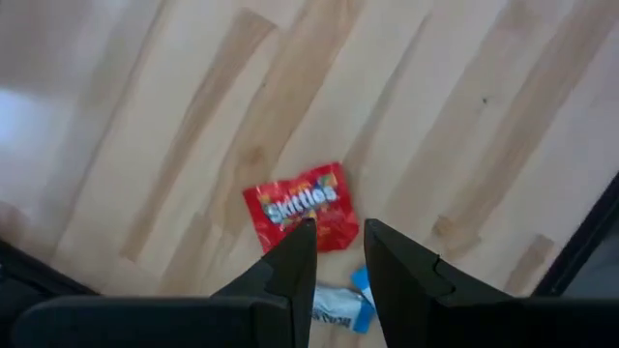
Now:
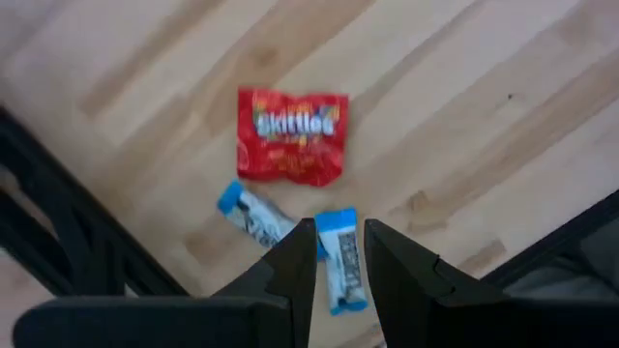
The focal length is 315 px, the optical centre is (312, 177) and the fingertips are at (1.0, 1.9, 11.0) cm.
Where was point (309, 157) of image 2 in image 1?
[324, 225]
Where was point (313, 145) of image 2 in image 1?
[324, 214]
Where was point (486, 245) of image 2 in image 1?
[530, 244]
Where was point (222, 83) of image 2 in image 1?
[228, 192]
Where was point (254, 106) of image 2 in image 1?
[261, 200]
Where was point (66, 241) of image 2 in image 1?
out of view
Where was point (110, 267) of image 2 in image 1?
out of view
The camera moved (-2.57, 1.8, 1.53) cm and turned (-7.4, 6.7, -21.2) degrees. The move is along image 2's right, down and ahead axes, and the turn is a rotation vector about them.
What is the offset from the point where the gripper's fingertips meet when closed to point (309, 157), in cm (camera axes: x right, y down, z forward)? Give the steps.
Same point in image 1: (324, 225)
Lens distortion: small
With the camera's turn undone = (324, 225) rotated by (7.4, -6.7, 21.2) degrees = (277, 179)
Disparity in x = 277 − 309 = -32 px
Pixels from centre = 277 − 312 = -35 px
Depth = (focal length × move right − pixels from centre × move ahead) ÷ disparity = (315 × (-2.57) − (-35) × 1.53) ÷ (-32) = (-809.55 − (-53.55)) ÷ (-32) = -756 ÷ (-32) = 23.6 cm
Right of the camera = (x − centre x) × depth ÷ focal length = (309 − 312) × 23.6 ÷ 315 = -0.2 cm
Down from the camera = (y − centre y) × depth ÷ focal length = (157 − 177) × 23.6 ÷ 315 = -1.5 cm
From the fingertips = (right, down, depth) − fingertips = (-0.2, -1.5, 23.6) − (1.0, 1.9, 11.0) = (-1.2, -3.4, 12.6) cm
Between the fingers? no
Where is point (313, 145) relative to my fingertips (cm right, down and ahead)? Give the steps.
Same point in image 1: (324, 214)
Lens distortion: small
With the camera's turn undone = (324, 214) rotated by (7.4, -6.7, 21.2) degrees = (281, 169)
Disparity in x = 281 − 313 = -32 px
Pixels from centre = 281 − 312 = -31 px
Depth = (focal length × move right − pixels from centre × move ahead) ÷ disparity = (315 × (-2.57) − (-31) × 1.53) ÷ (-32) = (-809.55 − (-47.43)) ÷ (-32) = -762.12 ÷ (-32) = 23.8 cm
Right of the camera = (x − centre x) × depth ÷ focal length = (313 − 312) × 23.8 ÷ 315 = 0.1 cm
Down from the camera = (y − centre y) × depth ÷ focal length = (145 − 177) × 23.8 ÷ 315 = -2.4 cm
From the fingertips = (right, down, depth) − fingertips = (0.1, -2.4, 23.8) − (1.0, 1.9, 11.0) = (-0.9, -4.3, 12.8) cm
Between the fingers? no
